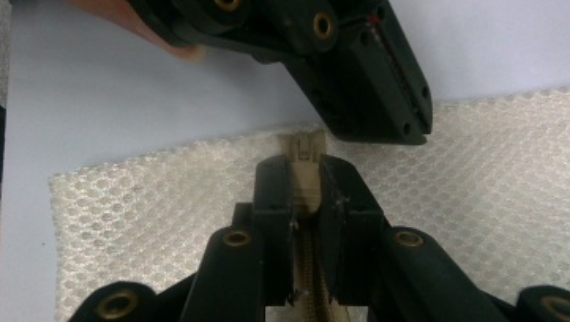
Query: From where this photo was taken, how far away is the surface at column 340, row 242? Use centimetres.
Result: 7.1
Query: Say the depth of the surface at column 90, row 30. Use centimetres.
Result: 12.9
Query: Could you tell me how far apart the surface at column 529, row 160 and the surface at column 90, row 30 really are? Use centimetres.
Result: 16.8
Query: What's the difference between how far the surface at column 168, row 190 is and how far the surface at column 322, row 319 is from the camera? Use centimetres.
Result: 2.3
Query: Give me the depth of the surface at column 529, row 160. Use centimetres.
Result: 12.4
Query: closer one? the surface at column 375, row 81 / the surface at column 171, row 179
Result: surface at column 375, row 81
